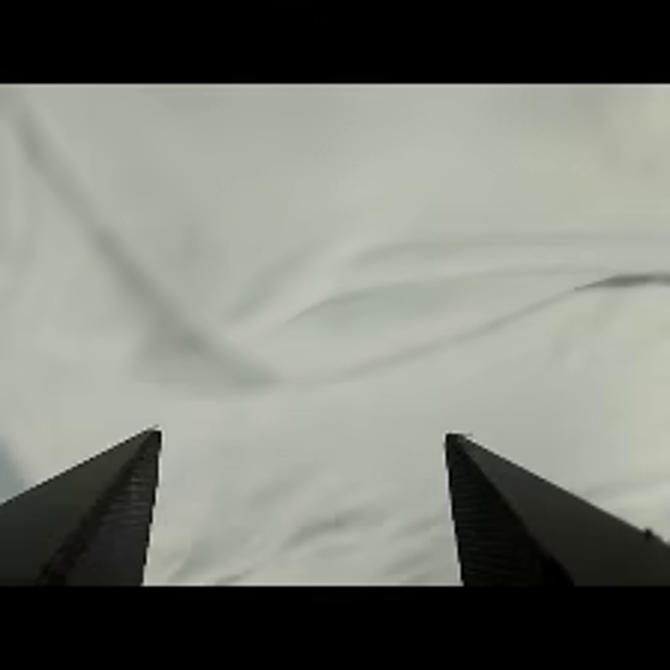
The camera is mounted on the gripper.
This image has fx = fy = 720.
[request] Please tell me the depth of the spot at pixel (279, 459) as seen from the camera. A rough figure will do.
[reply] about 27 cm
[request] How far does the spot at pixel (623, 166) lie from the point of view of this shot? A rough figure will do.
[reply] about 26 cm
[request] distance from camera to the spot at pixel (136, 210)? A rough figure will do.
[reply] about 20 cm
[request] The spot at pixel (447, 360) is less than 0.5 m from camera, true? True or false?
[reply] true
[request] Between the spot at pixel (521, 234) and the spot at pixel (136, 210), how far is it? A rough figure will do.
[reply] about 14 cm
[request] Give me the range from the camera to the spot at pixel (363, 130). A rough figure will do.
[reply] about 22 cm
